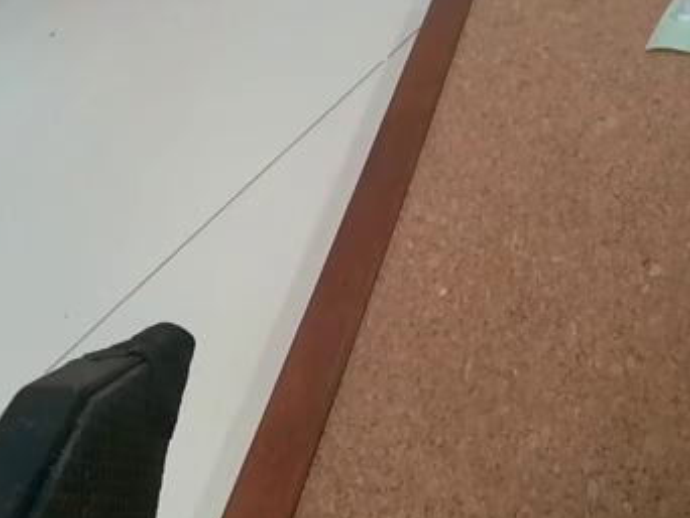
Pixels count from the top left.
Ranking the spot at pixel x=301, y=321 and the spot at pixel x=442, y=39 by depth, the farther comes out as the spot at pixel x=442, y=39.
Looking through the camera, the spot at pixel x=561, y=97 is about 27 centimeters away.
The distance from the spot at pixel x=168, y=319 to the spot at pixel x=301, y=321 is 6 centimeters.
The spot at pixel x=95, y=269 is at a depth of 30 centimeters.
